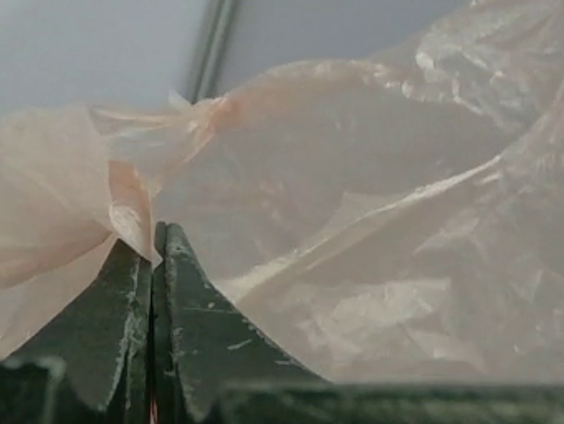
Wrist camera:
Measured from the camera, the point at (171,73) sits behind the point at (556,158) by 0.697 m.
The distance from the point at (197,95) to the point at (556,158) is 0.791 m.
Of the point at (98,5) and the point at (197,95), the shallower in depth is the point at (98,5).
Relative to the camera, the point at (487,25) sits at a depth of 0.308 m.
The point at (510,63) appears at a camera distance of 0.304 m.
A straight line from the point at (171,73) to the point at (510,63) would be 0.742 m long.
